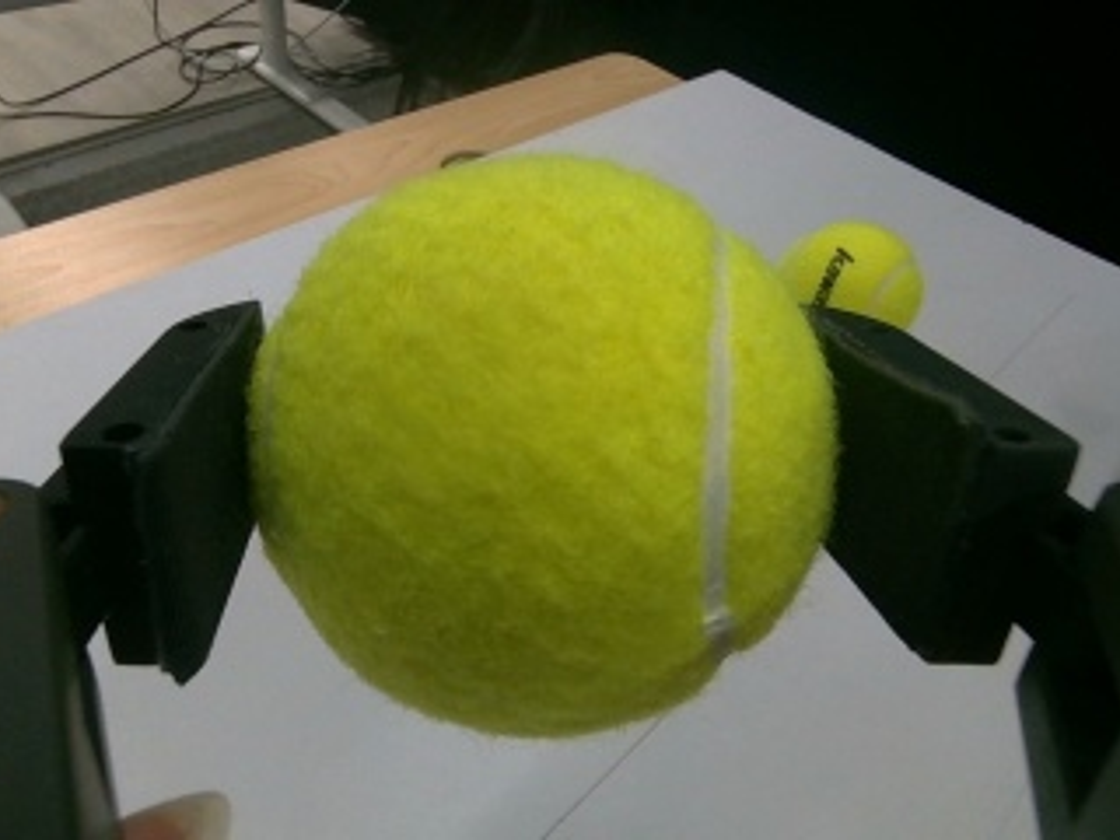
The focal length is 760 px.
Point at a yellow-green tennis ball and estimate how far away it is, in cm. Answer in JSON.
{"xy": [848, 267], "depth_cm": 33.7}
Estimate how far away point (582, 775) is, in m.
0.234
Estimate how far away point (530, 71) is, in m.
1.595
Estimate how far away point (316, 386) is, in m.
0.080
